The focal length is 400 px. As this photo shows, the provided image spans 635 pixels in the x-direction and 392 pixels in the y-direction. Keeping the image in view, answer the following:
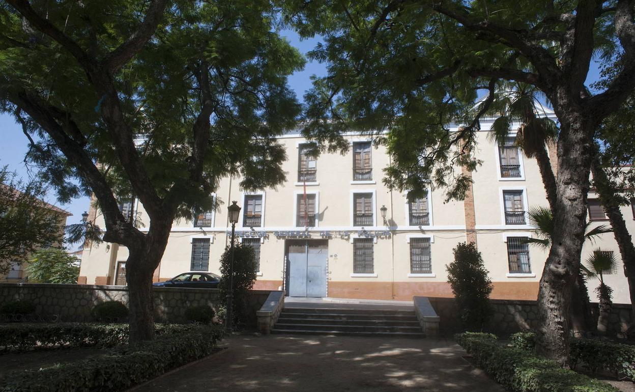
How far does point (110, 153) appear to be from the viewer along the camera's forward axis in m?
9.21

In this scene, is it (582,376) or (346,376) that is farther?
(346,376)

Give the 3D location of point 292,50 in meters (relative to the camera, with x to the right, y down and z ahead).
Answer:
(-0.68, -3.92, 10.84)

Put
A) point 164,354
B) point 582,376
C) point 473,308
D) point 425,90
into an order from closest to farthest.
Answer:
point 582,376
point 164,354
point 425,90
point 473,308

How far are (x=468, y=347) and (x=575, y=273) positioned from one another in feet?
9.71

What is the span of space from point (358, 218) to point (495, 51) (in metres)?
13.9

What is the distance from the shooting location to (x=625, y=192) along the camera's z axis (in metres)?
8.97

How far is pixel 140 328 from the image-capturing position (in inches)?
288

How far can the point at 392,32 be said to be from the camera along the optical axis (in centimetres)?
802

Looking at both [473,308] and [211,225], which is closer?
[473,308]

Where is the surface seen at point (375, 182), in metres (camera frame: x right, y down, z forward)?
(2.96, -0.69, 20.58)

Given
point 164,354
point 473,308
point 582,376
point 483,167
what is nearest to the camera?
point 582,376

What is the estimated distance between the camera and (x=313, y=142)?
10508 millimetres

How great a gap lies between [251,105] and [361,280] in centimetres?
1173

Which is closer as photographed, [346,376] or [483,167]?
[346,376]

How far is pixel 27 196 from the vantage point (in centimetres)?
1282

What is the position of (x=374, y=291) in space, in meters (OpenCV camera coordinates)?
(2.75, 4.58, 19.28)

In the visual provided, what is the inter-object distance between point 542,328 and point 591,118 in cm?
330

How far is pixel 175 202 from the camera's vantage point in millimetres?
7516

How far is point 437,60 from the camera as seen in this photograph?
737 cm

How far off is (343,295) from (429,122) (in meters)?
11.4

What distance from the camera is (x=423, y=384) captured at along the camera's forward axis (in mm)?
6480

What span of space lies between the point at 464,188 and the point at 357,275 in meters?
9.46
